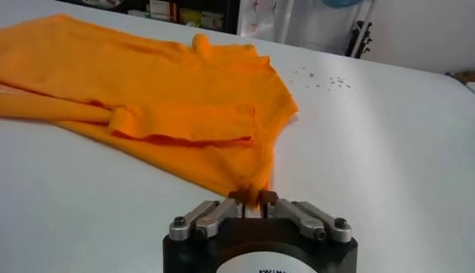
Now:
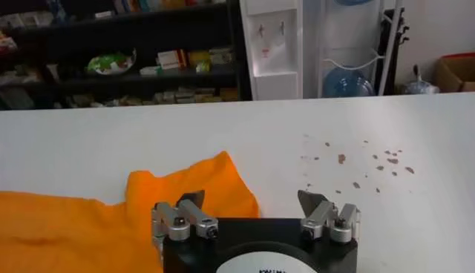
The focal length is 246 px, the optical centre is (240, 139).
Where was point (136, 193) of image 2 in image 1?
[176, 63]
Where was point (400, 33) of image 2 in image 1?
[364, 43]
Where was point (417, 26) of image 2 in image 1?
[378, 42]
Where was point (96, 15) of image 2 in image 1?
out of view
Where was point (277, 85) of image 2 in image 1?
hidden
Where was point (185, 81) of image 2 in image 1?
hidden
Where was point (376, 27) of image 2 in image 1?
[348, 33]
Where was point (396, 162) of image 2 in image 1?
[343, 83]
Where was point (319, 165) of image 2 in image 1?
[298, 75]
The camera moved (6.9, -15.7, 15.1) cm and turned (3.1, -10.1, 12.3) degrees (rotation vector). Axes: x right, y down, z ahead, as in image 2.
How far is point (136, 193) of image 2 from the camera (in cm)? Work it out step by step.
In image 1: (176, 63)
Lens distortion: small
Without the rotation = (176, 63) rotated by (-3.1, 10.1, -12.3) degrees = (208, 90)
Parallax in y = 90 - 193 = -103 px
Pixels from centre = 90 - 139 = -49 px
Depth = (focal length * move down - pixels from centre * move ahead) / parallax = (246 * (-15.7) - (-49) * 15.1) / (-103) = (-3862.2 - (-739.9)) / (-103) = -3122.3 / (-103) = 30.3 cm
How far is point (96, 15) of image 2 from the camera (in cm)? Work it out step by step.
In image 1: out of view, so can't triangulate
Estimated depth ~ 158.3 cm
